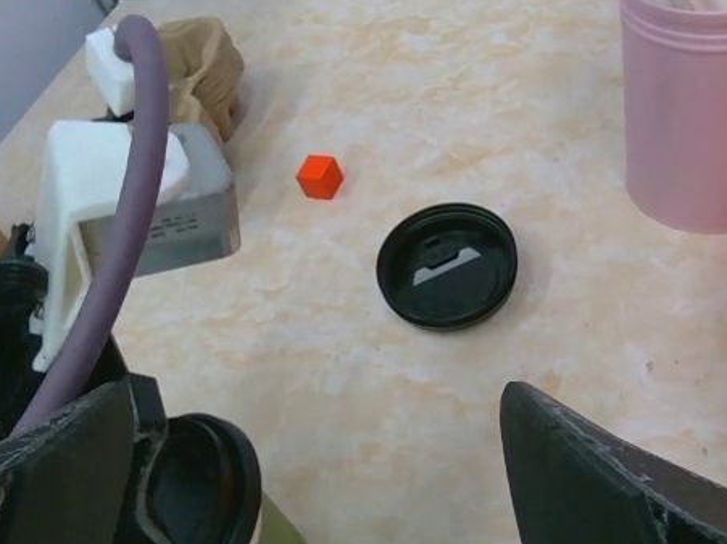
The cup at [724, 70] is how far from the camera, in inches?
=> The camera is 13.5 in from the cup at [724, 70].
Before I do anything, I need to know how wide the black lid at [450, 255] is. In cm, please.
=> I'd estimate 9.1 cm.
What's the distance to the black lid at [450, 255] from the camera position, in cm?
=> I'd estimate 47.1 cm.
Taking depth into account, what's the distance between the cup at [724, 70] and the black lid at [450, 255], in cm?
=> Roughly 19.2 cm.
